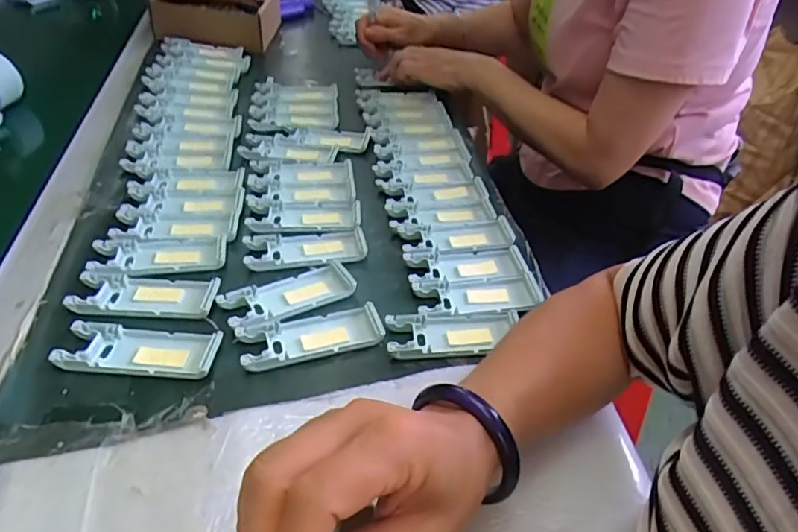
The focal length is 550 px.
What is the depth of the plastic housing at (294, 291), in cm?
45.4
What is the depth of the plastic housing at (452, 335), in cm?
43.6
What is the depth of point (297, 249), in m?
0.495
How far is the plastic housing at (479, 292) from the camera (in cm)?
46.6
